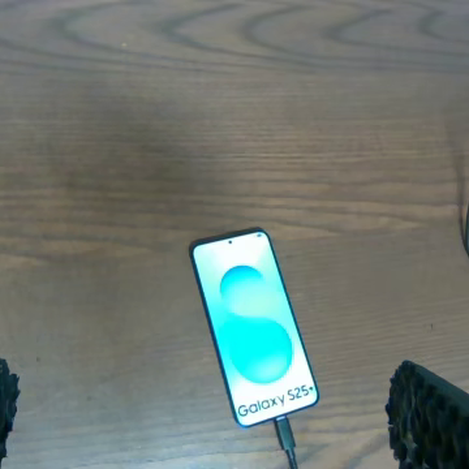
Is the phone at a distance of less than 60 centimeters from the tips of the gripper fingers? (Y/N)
Y
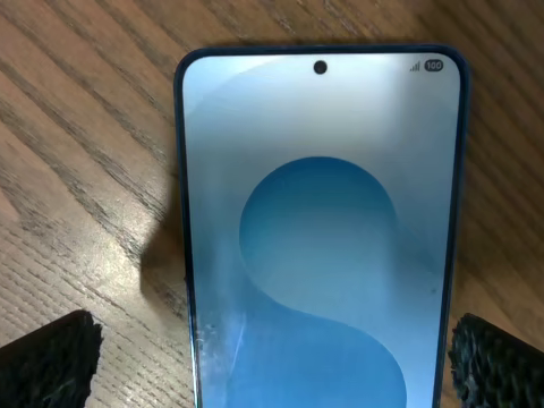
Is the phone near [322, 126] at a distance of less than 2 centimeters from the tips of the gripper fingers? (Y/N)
N
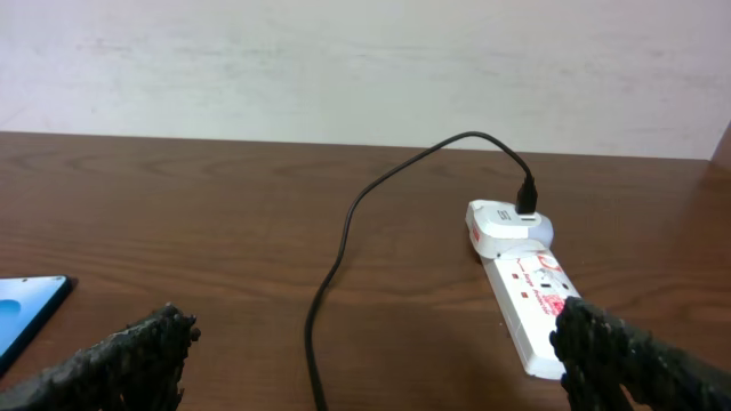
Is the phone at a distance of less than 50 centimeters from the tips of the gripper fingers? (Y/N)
Y
